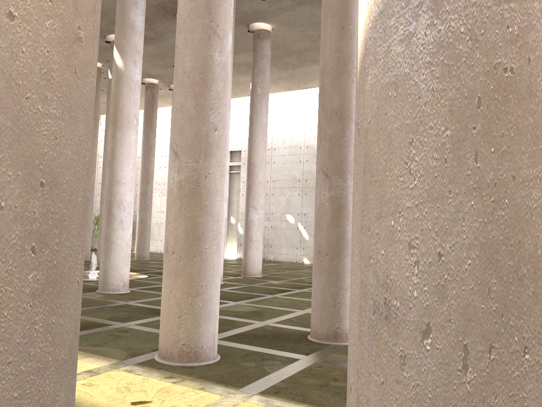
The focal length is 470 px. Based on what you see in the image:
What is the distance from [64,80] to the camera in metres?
1.94

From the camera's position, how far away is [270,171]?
30679 millimetres

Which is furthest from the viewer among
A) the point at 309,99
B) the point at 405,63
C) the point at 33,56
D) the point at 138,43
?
the point at 309,99

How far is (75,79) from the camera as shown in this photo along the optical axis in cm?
200

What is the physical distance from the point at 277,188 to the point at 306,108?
5.43 metres

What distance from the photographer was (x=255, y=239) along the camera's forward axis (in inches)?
751

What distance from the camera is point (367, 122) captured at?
5.91 feet

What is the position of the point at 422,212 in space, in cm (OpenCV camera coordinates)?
(51, 3, 157)

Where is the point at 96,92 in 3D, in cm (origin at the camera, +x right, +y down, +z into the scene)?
(-929, -591, 2501)

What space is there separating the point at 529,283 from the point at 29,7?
2.06 m

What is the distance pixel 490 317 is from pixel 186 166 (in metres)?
5.19

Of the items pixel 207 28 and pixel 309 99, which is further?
pixel 309 99

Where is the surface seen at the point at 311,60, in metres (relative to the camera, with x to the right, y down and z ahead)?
(2.03, -7.15, 23.53)

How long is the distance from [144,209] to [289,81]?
11.1 meters

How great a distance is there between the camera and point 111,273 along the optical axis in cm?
1257

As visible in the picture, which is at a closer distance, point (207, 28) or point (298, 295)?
point (207, 28)

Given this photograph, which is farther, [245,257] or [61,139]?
[245,257]

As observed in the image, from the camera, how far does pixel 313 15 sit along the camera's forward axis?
1867 centimetres

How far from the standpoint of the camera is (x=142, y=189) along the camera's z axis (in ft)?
88.7

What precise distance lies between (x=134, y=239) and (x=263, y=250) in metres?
11.6

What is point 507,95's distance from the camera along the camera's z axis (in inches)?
60.2

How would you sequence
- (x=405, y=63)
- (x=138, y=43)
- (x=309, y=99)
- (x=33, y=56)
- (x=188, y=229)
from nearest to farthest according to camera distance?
(x=405, y=63), (x=33, y=56), (x=188, y=229), (x=138, y=43), (x=309, y=99)

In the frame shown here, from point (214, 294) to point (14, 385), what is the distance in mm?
4620
